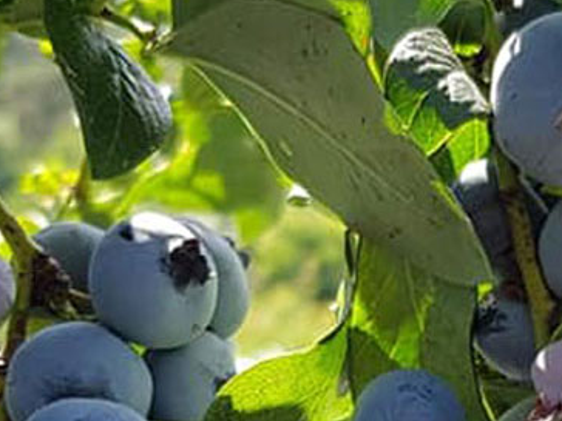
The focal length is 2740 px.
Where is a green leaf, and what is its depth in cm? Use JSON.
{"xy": [332, 130], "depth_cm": 24.6}
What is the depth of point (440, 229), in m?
0.243
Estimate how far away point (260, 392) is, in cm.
26.5
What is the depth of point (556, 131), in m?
0.240
